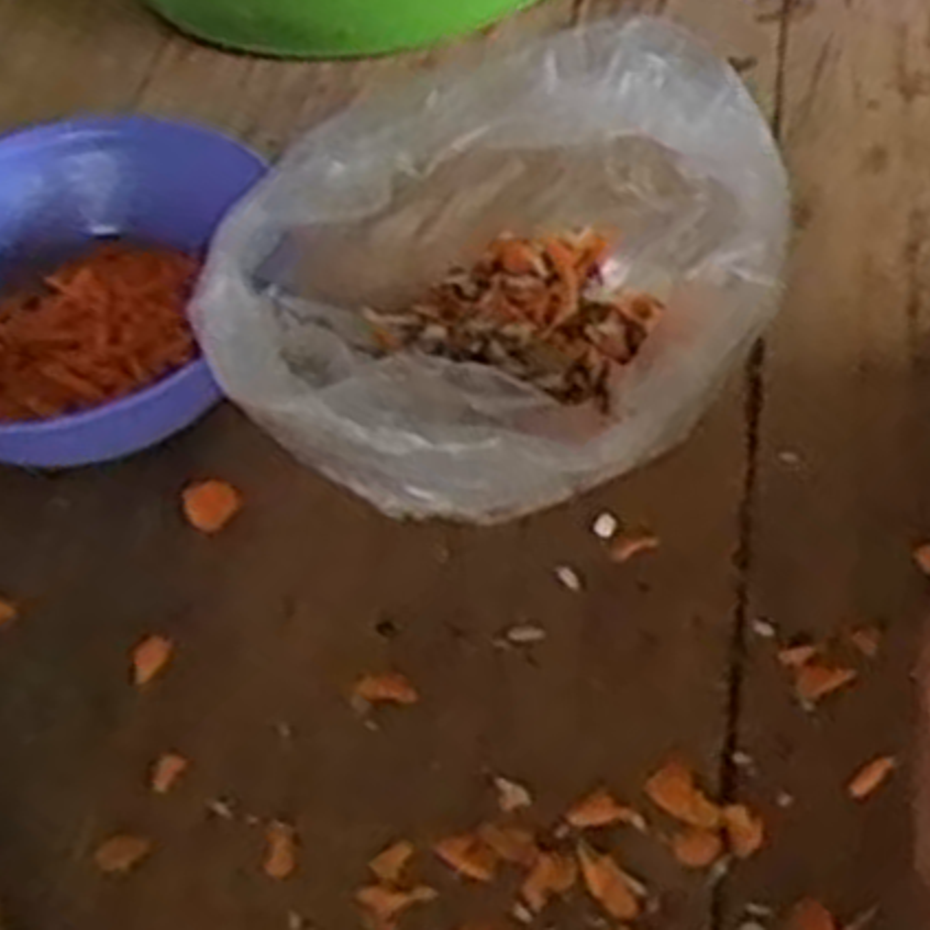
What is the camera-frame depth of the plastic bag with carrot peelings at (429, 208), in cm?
50.3
